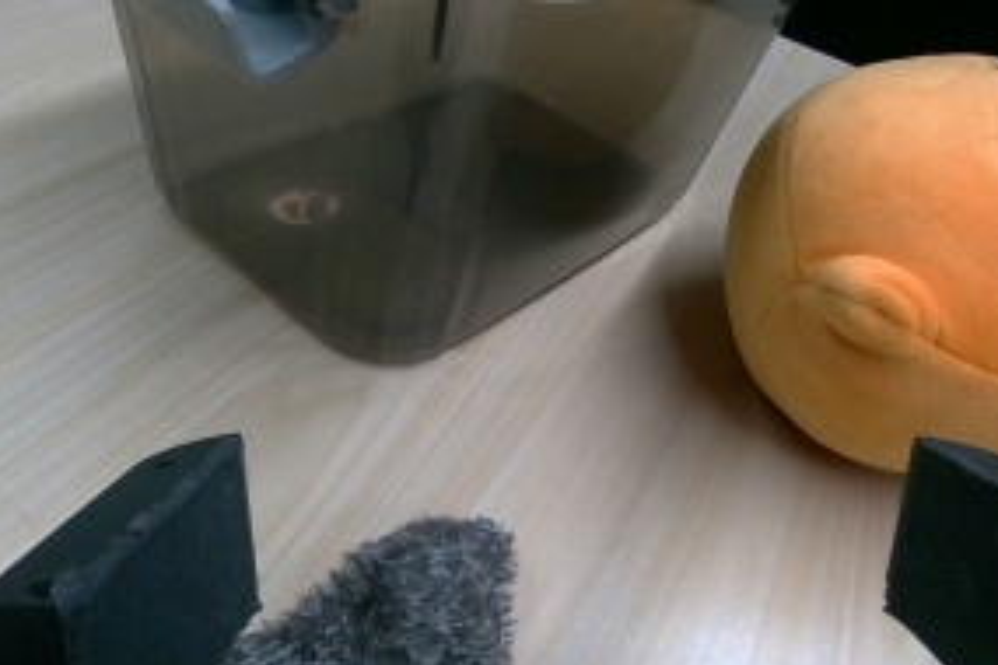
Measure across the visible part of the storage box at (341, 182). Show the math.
Actual size: about 19.8 cm
Endpoints: (155, 182), (688, 182)
Size in the image = 688 - 155 = 533 px
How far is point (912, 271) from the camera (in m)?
0.177
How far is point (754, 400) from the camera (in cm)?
25.9
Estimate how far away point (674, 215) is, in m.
0.330
